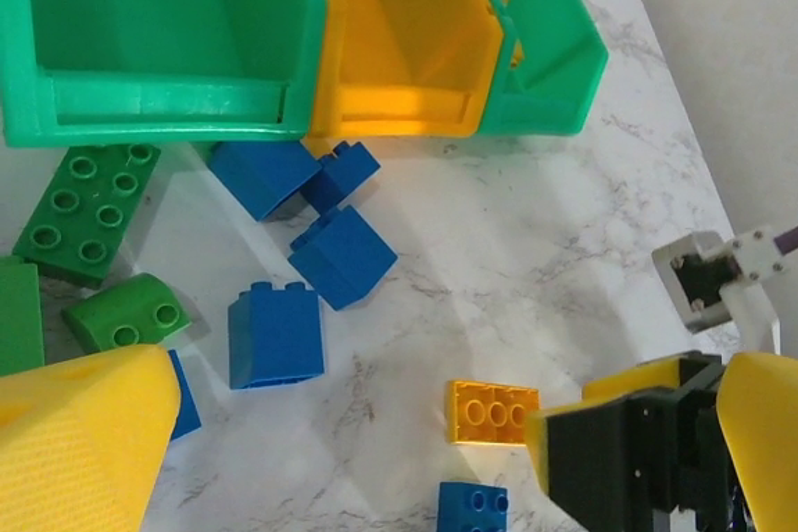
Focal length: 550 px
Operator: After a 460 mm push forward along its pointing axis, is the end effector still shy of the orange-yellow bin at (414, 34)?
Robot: No.
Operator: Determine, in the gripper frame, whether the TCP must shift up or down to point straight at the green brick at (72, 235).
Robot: Down.
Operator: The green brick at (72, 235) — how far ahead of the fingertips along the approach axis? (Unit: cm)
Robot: 10.6 cm.
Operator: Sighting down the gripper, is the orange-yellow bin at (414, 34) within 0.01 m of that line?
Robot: No.
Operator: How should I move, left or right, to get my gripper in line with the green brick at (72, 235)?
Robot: Left.
